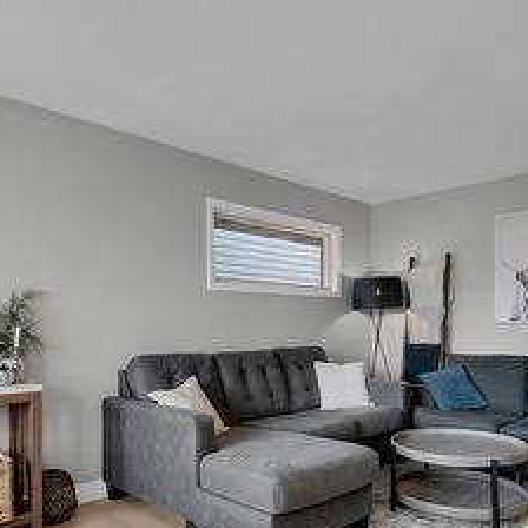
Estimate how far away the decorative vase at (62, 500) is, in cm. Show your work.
Edges: (57, 468), (57, 525)
Real size ~ 32.3 cm
Size in pixels = 525 - 468 = 57 px
Focal length ~ 510 px
Depth = focal length * real size / size in pixels = 510 * 32.3 / 57 = 289.0 cm
